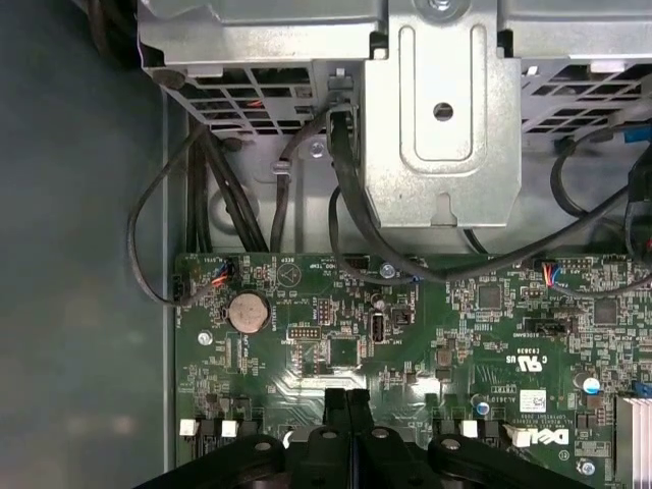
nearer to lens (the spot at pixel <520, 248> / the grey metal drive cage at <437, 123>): grey metal drive cage at <437, 123>
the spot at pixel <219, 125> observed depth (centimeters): 20
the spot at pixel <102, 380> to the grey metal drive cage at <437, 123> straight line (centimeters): 15
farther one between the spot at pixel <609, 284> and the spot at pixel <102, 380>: spot at pixel <609, 284>
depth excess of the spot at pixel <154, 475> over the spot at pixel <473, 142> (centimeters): 7
